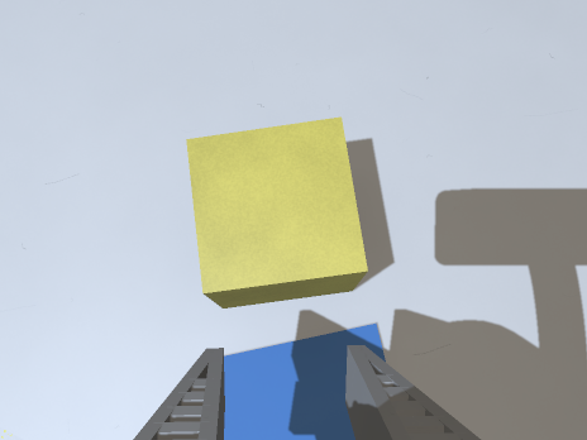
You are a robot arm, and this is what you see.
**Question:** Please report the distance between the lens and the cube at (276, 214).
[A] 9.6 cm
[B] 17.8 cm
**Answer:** [B]

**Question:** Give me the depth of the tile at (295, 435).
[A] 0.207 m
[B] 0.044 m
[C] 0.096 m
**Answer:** [A]

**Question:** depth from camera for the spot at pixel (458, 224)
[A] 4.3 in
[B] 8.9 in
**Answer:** [B]

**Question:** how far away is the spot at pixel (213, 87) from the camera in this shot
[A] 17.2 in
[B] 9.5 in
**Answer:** [B]

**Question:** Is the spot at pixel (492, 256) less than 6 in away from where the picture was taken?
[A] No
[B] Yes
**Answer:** [A]

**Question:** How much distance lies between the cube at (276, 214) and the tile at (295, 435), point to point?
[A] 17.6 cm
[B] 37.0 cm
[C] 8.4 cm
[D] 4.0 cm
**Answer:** [C]

